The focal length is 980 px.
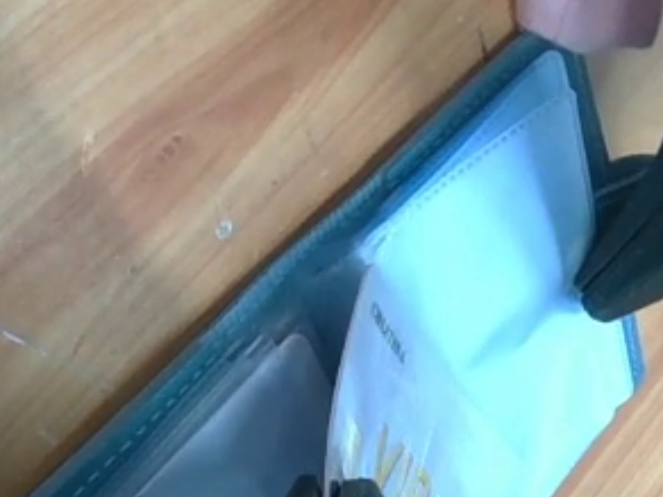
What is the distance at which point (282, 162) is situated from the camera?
15.5cm

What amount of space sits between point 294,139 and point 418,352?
0.146ft

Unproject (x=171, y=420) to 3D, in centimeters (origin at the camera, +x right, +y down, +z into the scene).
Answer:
(-2.4, 2.6, 14.3)

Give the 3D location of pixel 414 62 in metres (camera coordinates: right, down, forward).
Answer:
(0.014, -0.031, 0.171)

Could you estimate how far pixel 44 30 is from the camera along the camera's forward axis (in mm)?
124

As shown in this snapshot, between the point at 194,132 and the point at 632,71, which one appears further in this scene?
the point at 632,71

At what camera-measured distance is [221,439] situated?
0.147 metres

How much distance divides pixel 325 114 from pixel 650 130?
105 millimetres

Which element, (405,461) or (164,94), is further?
(405,461)

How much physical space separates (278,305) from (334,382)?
0.018 metres

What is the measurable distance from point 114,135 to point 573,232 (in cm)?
10.3

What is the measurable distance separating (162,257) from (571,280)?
0.312ft

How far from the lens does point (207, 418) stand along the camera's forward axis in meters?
0.146

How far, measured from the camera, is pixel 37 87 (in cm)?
12.4

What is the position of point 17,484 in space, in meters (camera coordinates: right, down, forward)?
(-0.043, 0.032, 0.132)

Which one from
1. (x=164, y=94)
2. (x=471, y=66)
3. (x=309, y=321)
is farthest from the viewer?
(x=471, y=66)

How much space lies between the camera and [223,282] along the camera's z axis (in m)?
0.151

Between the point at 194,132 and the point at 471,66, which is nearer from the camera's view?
the point at 194,132

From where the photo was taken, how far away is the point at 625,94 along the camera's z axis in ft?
0.722

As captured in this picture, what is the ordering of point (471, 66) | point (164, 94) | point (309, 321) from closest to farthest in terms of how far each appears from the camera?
point (164, 94)
point (309, 321)
point (471, 66)

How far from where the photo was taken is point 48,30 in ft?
0.407

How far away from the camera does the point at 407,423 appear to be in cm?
17.2
